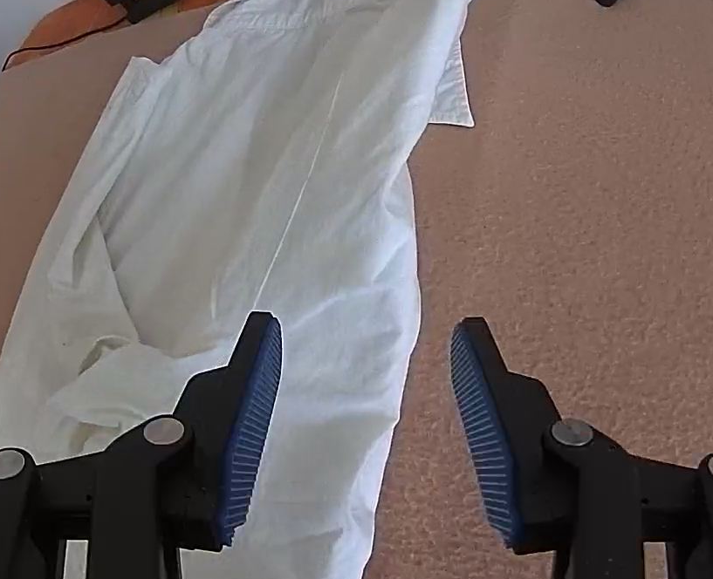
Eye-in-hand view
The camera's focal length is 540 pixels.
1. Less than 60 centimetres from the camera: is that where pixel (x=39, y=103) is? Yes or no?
yes
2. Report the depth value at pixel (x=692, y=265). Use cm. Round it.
about 16 centimetres
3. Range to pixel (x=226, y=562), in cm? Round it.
about 16 centimetres
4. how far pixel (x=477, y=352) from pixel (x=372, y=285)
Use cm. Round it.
about 9 centimetres
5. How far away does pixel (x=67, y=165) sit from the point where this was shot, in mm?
about 331 millimetres
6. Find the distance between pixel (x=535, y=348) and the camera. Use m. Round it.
about 0.17 metres
